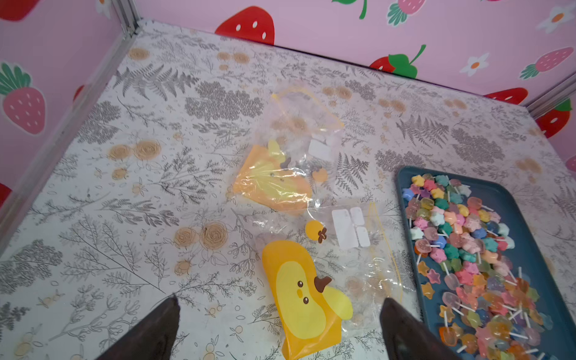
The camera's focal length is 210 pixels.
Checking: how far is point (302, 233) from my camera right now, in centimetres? approximately 32 centimetres
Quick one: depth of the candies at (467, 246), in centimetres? approximately 34 centimetres
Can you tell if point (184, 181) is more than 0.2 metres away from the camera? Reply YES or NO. YES
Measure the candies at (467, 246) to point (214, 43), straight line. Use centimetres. approximately 63 centimetres
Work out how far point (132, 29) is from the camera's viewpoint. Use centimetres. approximately 46 centimetres
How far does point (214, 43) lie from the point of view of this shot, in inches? approximately 19 inches
